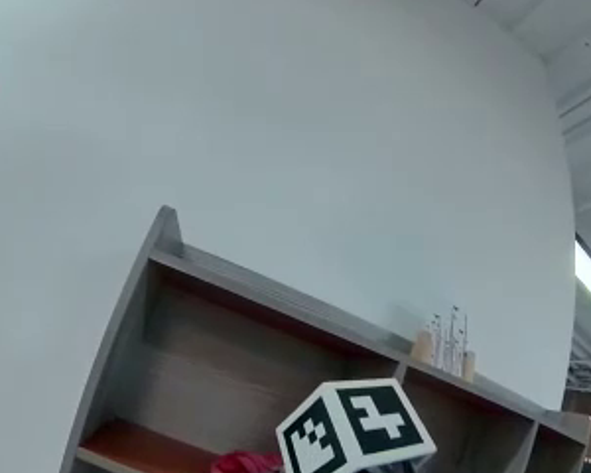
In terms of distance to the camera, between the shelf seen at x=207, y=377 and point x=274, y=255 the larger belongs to point x=274, y=255.
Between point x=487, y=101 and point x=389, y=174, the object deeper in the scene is point x=487, y=101.
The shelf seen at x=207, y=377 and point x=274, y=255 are 20.9 cm apart.
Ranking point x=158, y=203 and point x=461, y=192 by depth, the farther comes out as point x=461, y=192.
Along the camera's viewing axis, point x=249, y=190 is 49.1 cm out.
